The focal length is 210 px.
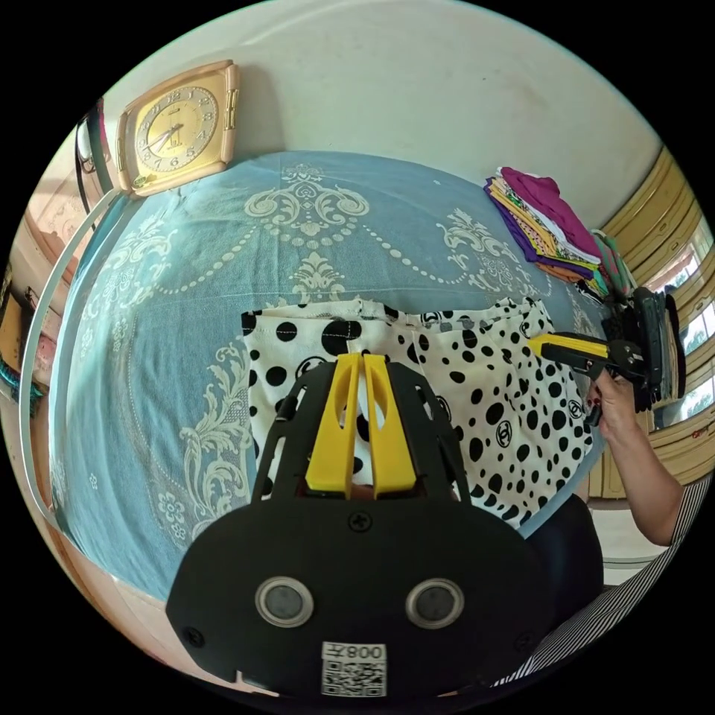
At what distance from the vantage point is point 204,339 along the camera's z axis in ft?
0.737

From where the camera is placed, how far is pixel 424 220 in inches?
15.17

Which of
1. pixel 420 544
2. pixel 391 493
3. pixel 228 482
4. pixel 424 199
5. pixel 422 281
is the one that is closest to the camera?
pixel 420 544

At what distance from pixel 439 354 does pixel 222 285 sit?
326 mm

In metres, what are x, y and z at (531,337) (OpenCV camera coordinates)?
(0.316, -0.049, 0.308)

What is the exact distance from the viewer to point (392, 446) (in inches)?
2.89

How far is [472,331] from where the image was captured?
0.291 m

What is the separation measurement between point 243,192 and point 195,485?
0.546 meters

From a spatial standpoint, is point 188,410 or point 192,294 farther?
point 192,294

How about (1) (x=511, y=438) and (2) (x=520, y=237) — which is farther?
(2) (x=520, y=237)

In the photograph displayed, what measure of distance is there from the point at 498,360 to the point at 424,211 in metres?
0.377

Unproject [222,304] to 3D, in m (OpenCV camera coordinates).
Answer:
(-0.191, -0.081, 0.244)

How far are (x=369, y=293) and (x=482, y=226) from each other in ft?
1.465

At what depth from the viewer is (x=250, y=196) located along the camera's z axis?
323 millimetres

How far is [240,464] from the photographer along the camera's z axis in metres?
0.188

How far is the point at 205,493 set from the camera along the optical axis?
16.6cm

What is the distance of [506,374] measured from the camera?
0.267m

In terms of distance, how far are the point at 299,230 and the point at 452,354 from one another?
0.323m

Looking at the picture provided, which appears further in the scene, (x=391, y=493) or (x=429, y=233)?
(x=429, y=233)

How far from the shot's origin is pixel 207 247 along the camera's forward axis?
0.269 m

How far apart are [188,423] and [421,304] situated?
1.161 ft

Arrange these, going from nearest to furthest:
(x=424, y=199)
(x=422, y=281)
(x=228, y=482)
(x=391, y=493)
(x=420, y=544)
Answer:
(x=420, y=544) < (x=391, y=493) < (x=228, y=482) < (x=422, y=281) < (x=424, y=199)

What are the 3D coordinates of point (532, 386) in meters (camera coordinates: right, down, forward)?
(0.292, 0.039, 0.283)
